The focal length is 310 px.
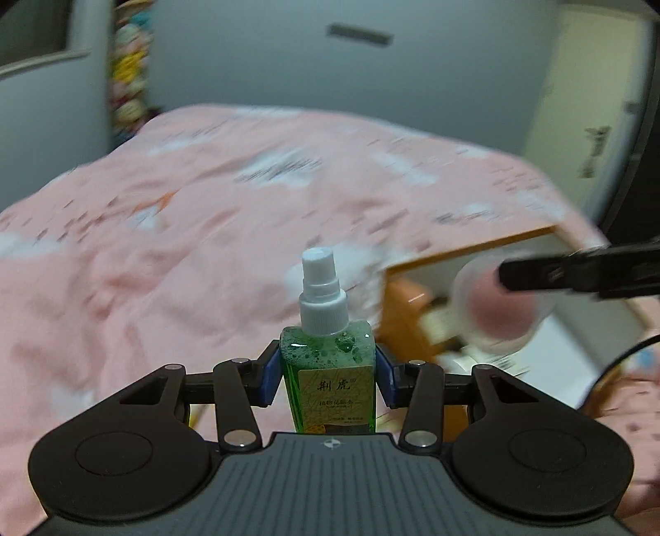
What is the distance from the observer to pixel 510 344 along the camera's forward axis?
15.5 centimetres

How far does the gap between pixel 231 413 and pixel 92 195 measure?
0.592 m

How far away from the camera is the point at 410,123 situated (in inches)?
79.36

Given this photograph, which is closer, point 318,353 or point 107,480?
point 107,480

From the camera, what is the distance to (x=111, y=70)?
121.2cm

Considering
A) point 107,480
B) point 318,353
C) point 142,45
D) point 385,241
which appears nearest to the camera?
point 107,480

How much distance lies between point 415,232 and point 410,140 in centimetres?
79.7

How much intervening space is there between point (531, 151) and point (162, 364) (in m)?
2.931

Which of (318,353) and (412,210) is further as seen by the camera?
(412,210)

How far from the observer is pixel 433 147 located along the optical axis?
3.561ft

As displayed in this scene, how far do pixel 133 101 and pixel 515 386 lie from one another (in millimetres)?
2197

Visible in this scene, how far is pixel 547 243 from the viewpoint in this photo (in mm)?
371

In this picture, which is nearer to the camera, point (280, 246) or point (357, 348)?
point (357, 348)

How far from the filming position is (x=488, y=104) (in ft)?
6.325

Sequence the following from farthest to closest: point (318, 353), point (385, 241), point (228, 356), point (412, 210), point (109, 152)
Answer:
point (109, 152) > point (412, 210) > point (385, 241) > point (228, 356) > point (318, 353)

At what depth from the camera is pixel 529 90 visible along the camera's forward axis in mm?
1829

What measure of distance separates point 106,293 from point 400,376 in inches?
13.13

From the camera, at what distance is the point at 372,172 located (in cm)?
63.4

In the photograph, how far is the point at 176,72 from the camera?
149.5cm

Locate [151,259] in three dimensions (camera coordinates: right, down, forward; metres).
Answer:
(-0.224, -0.018, 0.333)

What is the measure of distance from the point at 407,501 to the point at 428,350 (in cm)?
20.7

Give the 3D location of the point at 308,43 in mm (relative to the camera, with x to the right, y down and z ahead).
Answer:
(-150, -1479, 1552)

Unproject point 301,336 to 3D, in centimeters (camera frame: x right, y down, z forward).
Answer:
(-1.3, 2.6, 13.0)
